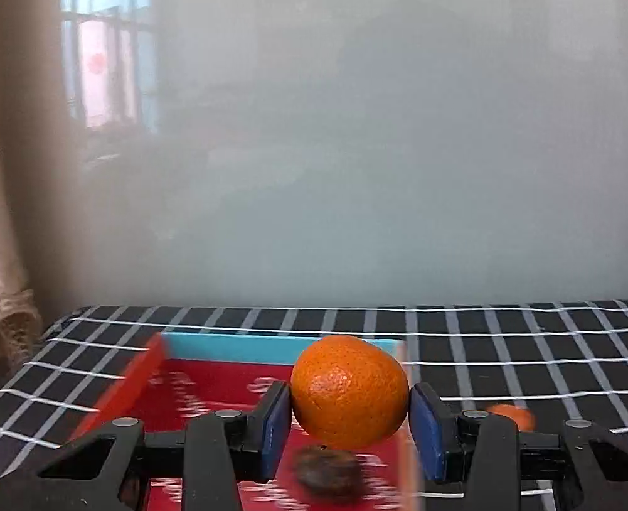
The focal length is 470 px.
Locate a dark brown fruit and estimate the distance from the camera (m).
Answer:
(328,470), 0.224 m

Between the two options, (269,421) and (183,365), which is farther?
(183,365)

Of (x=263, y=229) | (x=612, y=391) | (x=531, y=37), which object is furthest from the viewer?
(x=263, y=229)

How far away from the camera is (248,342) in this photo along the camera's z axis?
1.006 ft

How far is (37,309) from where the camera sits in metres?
0.573

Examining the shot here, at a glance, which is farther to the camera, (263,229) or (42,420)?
(263,229)

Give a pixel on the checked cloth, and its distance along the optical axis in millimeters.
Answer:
[603,361], 332 millimeters

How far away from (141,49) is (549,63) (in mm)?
422

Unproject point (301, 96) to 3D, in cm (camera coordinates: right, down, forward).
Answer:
(-1.4, -15.7, 44.5)

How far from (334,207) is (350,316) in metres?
0.112

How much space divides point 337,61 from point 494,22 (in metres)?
0.159

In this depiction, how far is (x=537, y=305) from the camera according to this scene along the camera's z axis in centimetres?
43.7

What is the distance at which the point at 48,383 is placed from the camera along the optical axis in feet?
1.151

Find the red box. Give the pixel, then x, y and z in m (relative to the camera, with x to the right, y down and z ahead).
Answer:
[202, 393], at (-0.082, 0.099, 0.323)

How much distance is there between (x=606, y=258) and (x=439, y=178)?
0.697 feet

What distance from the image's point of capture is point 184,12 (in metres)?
0.431

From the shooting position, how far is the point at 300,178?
0.472 m

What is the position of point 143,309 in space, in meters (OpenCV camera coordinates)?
(-0.186, 0.057, 0.488)

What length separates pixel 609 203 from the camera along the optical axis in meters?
0.428

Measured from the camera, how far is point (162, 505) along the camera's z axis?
0.232m
